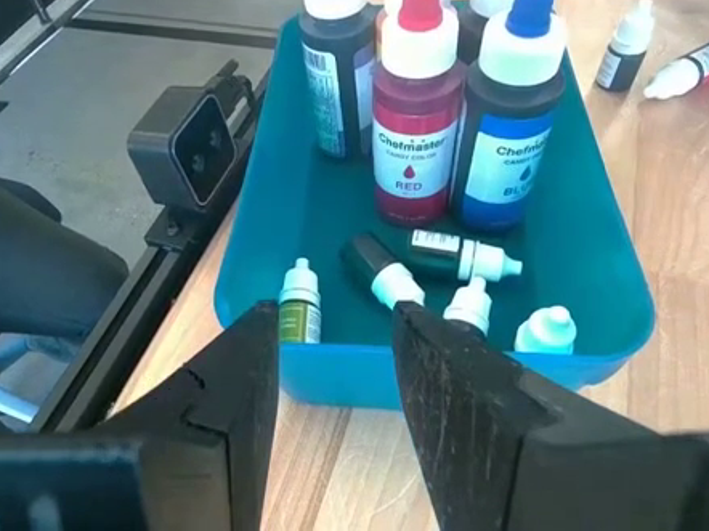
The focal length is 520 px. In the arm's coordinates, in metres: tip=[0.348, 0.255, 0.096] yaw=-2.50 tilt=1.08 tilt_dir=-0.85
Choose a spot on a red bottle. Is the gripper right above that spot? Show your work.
Red bottle: pixel (690, 66)
Going straight down, the gripper lands at: (369, 477)
Gap right in the picture ~ 0.189 m
Gap up in the picture ~ 0.188 m
Picture right, in the arm's axes = (cos(yaw), sin(yaw)) = (cos(-2.50), sin(-2.50)) = (-0.801, -0.598)
Picture up, in the arm's axes = (-sin(yaw), cos(yaw)) = (0.598, -0.801)
Move = gap right * picture right + gap up * picture up = 0.189 * (-0.801, -0.598) + 0.188 * (0.598, -0.801) = (-0.039, -0.264) m
New position = tip + move = (0.348, 0.255) + (-0.039, -0.264) = (0.309, -0.009) m
Distance to move = sqrt((-0.039)**2 + (-0.264)**2) = 0.267 m
Lined up (within 0.02 m)? 0.267 >= 0.02, so no
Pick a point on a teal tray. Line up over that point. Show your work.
Teal tray: pixel (358, 376)
Going straight down, the gripper lands at: (369, 477)
Gap right in the picture ~ 0.000 m
Gap up in the picture ~ 0.017 m
Picture right, in the arm's axes = (cos(yaw), sin(yaw)) = (cos(-2.50), sin(-2.50)) = (-0.801, -0.598)
Picture up, in the arm's axes = (-sin(yaw), cos(yaw)) = (0.598, -0.801)
Move = gap right * picture right + gap up * picture up = 0.000 * (-0.801, -0.598) + 0.017 * (0.598, -0.801) = (0.010, -0.014) m
New position = tip + move = (0.348, 0.255) + (0.010, -0.014) = (0.358, 0.241) m
Distance to move = sqrt(0.010**2 + (-0.014)**2) = 0.017 m
Lined up before the move (within 0.02 m)? 0.017 < 0.02, so yes
